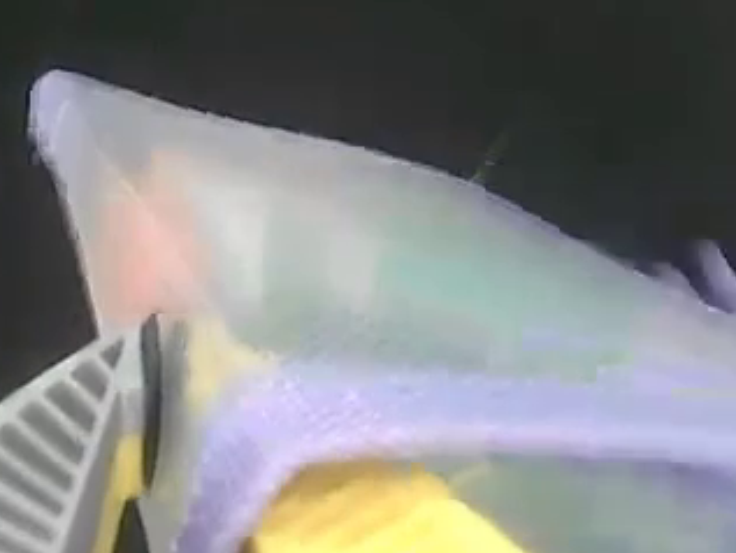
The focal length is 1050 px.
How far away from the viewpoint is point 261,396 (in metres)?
0.105

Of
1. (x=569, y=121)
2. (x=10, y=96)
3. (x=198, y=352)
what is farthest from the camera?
(x=569, y=121)

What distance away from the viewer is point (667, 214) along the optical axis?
358mm

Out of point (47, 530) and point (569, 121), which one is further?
point (569, 121)

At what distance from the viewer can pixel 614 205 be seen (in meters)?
0.350

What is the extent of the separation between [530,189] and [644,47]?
0.208 feet

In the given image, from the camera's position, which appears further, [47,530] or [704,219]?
[704,219]

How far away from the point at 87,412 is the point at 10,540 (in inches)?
0.92

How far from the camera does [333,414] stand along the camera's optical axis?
0.107 m

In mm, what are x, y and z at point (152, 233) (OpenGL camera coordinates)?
(-34, 7, -166)

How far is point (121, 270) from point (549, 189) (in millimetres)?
201

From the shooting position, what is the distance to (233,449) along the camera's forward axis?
0.103 metres

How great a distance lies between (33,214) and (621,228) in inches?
7.33

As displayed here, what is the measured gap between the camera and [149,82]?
293 mm

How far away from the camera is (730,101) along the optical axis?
1.198 ft

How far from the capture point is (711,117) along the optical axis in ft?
1.190

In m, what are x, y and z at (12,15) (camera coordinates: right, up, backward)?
(-0.097, 0.071, -0.278)

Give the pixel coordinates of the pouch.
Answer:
(486,345)
